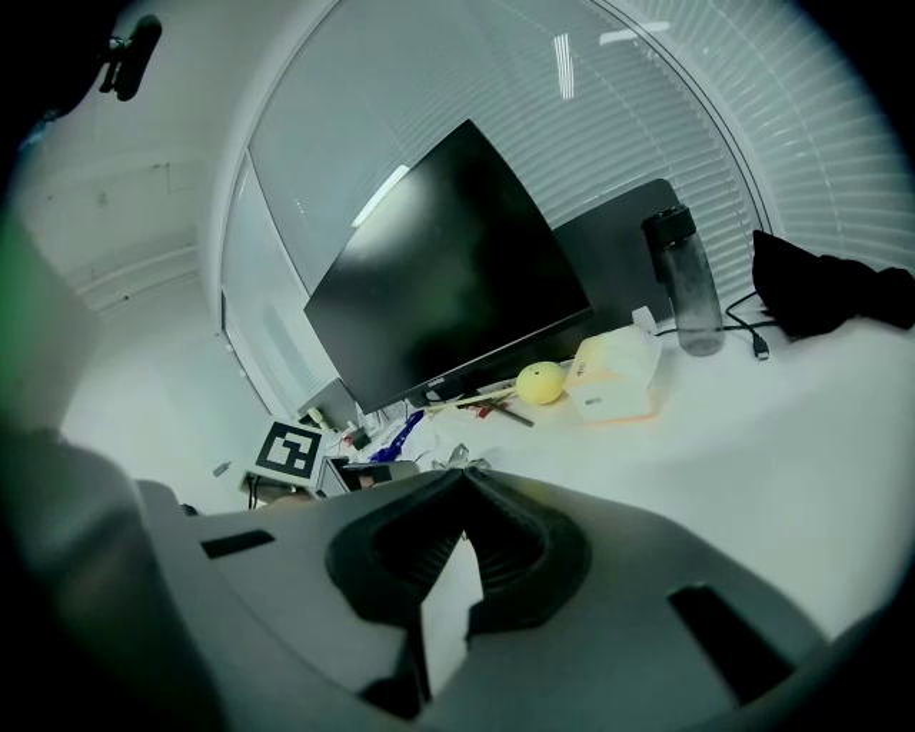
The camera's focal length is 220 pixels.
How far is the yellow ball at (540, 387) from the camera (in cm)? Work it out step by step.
Actual span ≈ 7.1 cm
Endpoints: (540, 362), (540, 405)
Span in the image = 405 - 362 = 43 px
Depth = focal length × actual span / span in the image = 220 × 7.1 / 43 = 36.3 cm
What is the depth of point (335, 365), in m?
0.562
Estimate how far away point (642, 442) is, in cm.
18.2
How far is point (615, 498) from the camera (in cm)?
15.4
